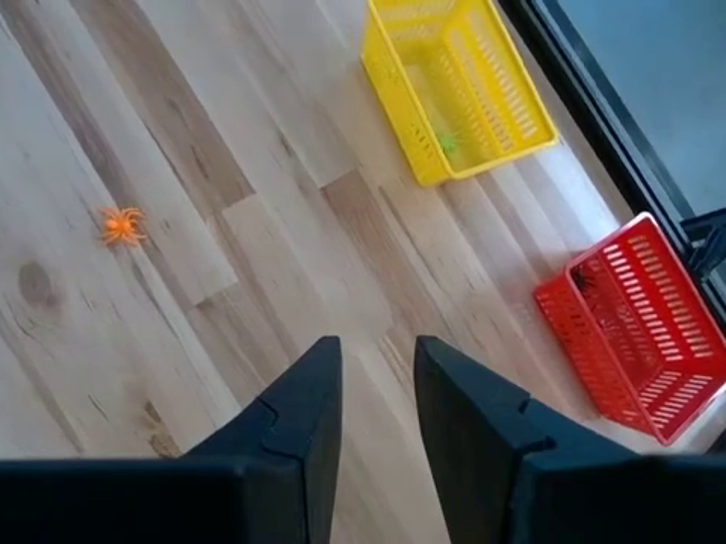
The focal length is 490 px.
From the viewpoint of this photo, the surface at (x=456, y=260) is 40.4 cm away.
From the camera's viewpoint, the farther of the surface at (x=167, y=395) and the surface at (x=572, y=401) is the surface at (x=572, y=401).
The range from the camera to the surface at (x=725, y=434) is 45.9 cm.
In camera coordinates, the surface at (x=554, y=251) has a depth of 44.4 cm.
The distance separating the surface at (x=409, y=443) and the surface at (x=572, y=401) is roughly 15.3 cm.
As the crow flies, the surface at (x=554, y=251) to the surface at (x=649, y=92) is 189.0 cm.
The distance of the surface at (x=167, y=395) from the surface at (x=725, y=434) is about 48.4 cm.
